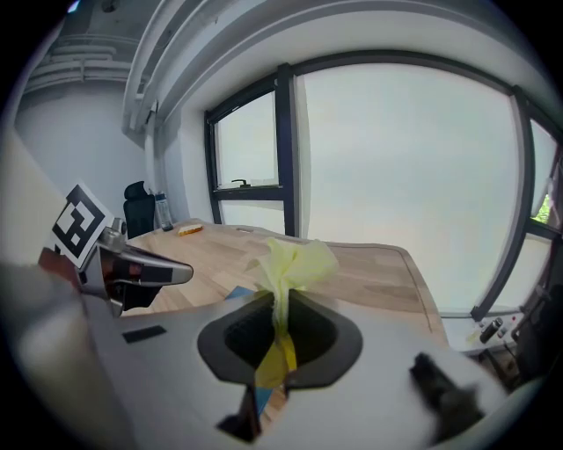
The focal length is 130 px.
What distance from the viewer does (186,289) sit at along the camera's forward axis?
257 mm

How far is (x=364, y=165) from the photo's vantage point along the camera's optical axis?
63.9cm

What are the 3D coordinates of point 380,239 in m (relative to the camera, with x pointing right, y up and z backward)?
(0.585, -0.091, -0.706)

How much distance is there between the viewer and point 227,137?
104.5cm

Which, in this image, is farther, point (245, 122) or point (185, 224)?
point (245, 122)

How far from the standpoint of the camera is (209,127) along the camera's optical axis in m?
1.052

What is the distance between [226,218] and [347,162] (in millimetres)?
1229

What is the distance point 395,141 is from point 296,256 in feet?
2.756

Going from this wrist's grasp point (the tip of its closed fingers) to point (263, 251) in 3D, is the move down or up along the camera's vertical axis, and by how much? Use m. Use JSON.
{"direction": "down", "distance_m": 0.037}

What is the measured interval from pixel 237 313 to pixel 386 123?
92.9 cm

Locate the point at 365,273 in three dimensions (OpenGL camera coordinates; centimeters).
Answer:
(19.9, -12.1, -28.7)

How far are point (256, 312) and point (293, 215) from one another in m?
0.787

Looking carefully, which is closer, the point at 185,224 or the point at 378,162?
the point at 378,162

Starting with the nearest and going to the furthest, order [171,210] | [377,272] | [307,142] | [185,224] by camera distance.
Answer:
[377,272] < [307,142] < [185,224] < [171,210]

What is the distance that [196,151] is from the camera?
105.6cm

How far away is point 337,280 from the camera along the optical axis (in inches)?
10.96

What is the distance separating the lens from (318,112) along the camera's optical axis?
0.657 m

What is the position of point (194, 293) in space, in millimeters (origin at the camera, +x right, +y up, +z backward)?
(-202, -157, -247)

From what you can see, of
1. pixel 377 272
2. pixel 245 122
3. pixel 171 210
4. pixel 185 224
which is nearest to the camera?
pixel 377 272

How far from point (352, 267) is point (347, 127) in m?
0.751

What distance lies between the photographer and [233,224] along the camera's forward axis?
1320 mm

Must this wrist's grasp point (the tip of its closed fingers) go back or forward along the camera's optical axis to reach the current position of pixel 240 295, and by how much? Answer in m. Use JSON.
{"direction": "forward", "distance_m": 0.132}

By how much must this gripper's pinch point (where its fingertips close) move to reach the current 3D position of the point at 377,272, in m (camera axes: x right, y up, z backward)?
(0.241, -0.068, -0.176)

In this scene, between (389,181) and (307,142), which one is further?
(307,142)

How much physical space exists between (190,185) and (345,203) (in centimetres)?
132.4

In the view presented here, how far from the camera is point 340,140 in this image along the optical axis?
25.83 inches

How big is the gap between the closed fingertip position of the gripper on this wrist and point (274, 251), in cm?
3.0
